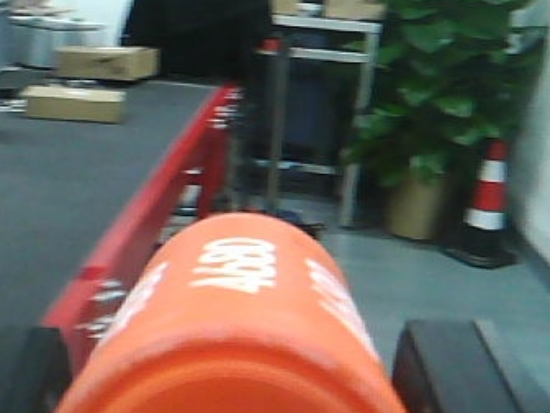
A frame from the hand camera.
**Question:** Given pixel (31, 248) and pixel (123, 127), return the one farther from the camera.
**Answer:** Pixel (123, 127)

**Question:** How far off is pixel (182, 331) from whoever took this picture?
**Answer:** About 9.2 centimeters

**Question:** In this photo, does pixel (198, 249) lie less than 20 centimeters from the point the shot was taken from? Return a boolean.
**Answer:** True

**Question:** camera to pixel (169, 108) distance pls
**Answer:** About 175.3 centimeters

